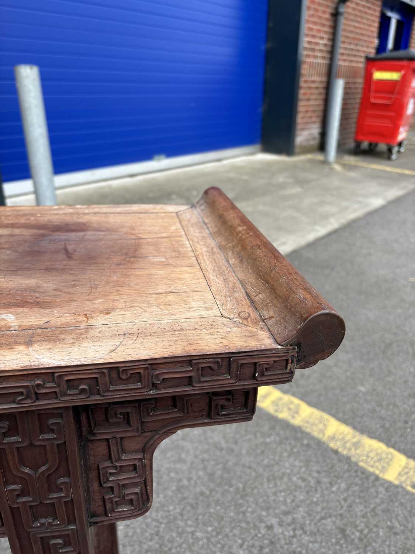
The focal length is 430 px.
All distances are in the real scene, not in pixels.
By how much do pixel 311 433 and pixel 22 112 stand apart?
2.75m

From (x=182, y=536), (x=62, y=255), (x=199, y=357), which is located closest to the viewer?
(x=199, y=357)

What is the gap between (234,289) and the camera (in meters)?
0.94

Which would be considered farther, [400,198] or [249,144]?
[249,144]

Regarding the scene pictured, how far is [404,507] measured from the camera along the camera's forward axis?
1.66 metres

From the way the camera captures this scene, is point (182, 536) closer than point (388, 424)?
Yes

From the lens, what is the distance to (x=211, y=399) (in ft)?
2.81

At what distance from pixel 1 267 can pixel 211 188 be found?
2.54ft

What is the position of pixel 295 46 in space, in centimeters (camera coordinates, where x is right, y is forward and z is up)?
(143, 700, 374)

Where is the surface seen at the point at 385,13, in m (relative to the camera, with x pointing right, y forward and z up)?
(3.94, 9.52, 5.82)

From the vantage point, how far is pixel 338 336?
752mm

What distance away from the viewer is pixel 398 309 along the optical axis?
9.90ft

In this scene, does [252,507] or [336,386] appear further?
[336,386]

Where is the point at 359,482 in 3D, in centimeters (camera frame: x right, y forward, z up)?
(63, 177, -85)

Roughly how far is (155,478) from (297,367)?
4.21 feet

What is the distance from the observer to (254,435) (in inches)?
79.2

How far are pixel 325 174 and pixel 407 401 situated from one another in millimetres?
5071

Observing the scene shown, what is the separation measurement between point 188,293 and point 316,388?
1.62m

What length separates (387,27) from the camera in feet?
33.5

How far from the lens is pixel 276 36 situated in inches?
281

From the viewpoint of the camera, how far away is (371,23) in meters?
8.66

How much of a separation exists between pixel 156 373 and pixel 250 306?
0.26 m

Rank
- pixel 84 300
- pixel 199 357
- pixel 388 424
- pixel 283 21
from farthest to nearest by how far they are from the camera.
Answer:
pixel 283 21, pixel 388 424, pixel 84 300, pixel 199 357
